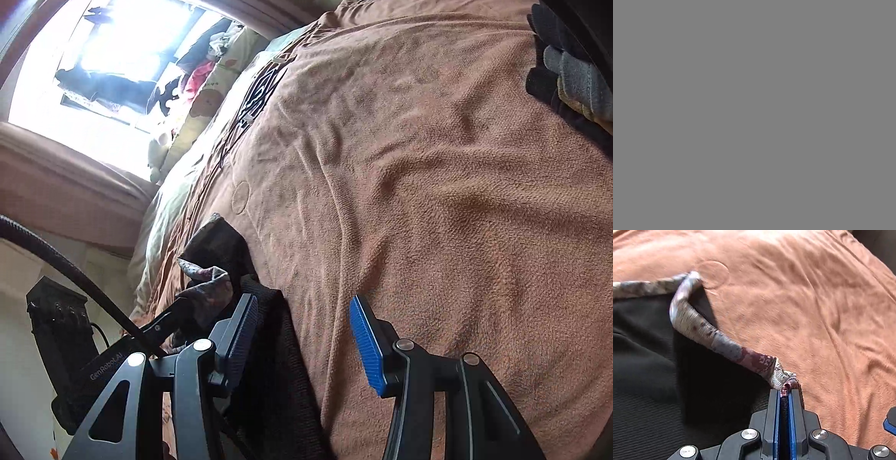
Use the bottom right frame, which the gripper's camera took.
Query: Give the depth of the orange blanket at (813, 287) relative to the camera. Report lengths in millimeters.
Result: Around 289mm.
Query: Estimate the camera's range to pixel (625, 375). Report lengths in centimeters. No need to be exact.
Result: Around 18cm.
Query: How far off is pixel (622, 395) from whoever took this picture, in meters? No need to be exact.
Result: Around 0.17m.
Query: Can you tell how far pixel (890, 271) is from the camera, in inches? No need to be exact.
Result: Around 17in.
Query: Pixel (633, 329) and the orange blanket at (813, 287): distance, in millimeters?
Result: Around 260mm.
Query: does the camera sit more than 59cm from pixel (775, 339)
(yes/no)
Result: No.
